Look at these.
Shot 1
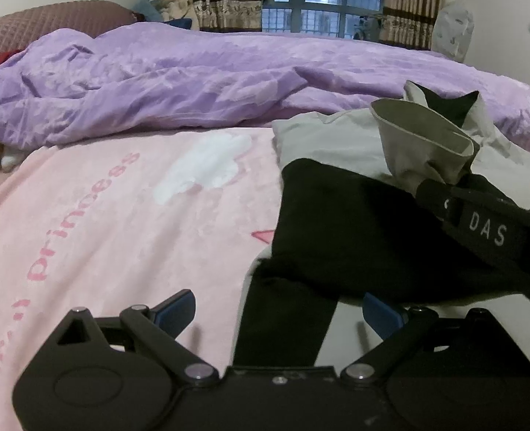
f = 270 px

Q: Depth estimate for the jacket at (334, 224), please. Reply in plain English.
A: About 190mm.
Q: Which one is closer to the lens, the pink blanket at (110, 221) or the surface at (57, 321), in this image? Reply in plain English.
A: The surface at (57, 321), I think.
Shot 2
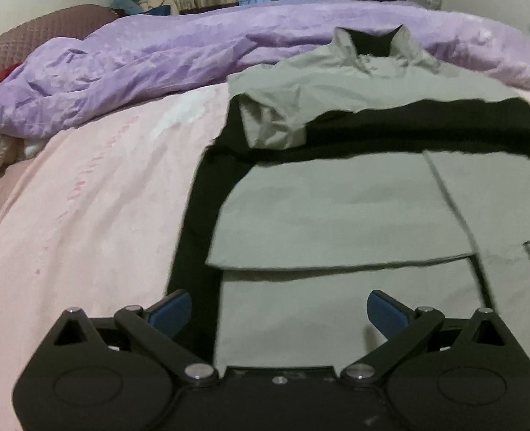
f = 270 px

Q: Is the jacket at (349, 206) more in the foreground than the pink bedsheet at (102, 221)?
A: Yes.
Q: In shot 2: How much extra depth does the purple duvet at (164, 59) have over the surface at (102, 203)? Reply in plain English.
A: 190mm behind.
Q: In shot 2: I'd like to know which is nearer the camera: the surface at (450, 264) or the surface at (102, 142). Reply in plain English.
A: It looks like the surface at (450, 264) is nearer.
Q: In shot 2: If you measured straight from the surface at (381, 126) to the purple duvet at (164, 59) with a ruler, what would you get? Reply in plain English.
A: approx 456mm
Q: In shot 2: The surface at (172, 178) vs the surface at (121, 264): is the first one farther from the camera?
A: Yes.
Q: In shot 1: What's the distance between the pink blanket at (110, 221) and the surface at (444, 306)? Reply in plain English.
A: About 287mm.
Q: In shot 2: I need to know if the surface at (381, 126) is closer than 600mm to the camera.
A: Yes.
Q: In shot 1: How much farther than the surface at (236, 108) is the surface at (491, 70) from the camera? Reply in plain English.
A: By about 935mm.
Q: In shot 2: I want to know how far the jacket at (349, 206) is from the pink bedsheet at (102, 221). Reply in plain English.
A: It's about 250mm.
